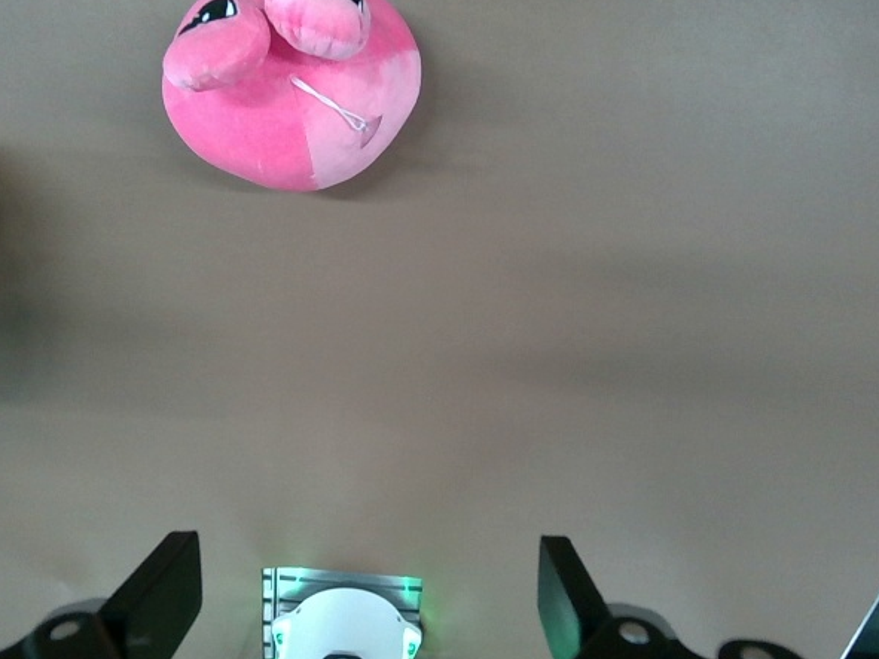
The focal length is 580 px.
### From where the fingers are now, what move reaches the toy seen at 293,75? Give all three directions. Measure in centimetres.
Roughly 5.9cm to the left, 19.5cm up and 20.2cm forward.

